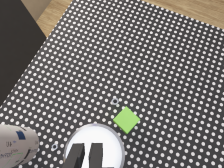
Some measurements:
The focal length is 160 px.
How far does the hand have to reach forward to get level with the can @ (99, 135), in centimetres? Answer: 3.3 cm from the fingertips.
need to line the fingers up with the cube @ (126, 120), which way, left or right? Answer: Going by the photo, right.
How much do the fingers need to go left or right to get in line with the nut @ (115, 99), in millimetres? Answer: Roughly 29 mm to the right.
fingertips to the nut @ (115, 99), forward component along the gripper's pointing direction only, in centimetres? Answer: 16.0 cm forward.
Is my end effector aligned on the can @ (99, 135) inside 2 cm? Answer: Yes
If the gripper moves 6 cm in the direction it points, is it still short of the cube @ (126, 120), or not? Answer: Yes
